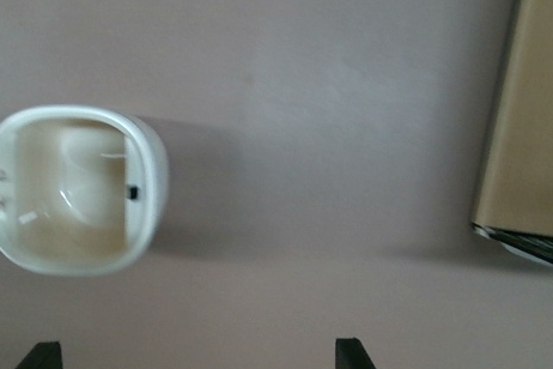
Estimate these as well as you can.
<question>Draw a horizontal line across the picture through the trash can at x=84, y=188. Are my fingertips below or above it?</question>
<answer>Below.</answer>
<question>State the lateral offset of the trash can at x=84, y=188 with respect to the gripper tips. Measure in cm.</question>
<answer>14.1 cm left.</answer>
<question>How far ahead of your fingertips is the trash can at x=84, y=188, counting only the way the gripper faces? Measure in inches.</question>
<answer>12.2 in.</answer>
